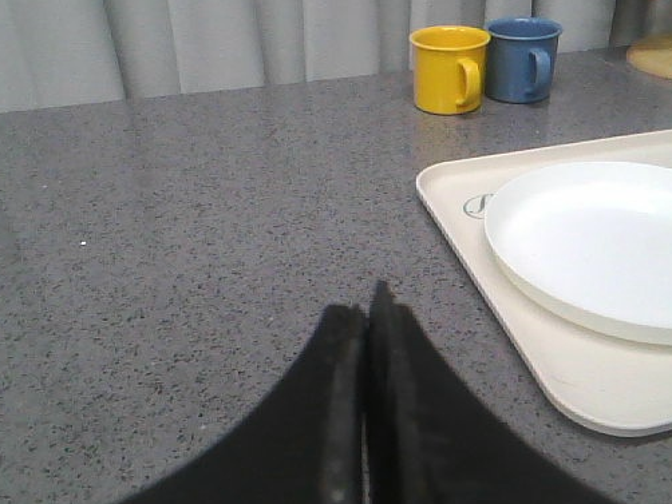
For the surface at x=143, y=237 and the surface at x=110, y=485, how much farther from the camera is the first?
6.6 inches
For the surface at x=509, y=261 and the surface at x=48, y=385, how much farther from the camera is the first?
2.3 inches
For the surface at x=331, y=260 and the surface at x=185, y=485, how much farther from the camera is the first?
14.3 inches
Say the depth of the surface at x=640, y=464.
11.3 inches
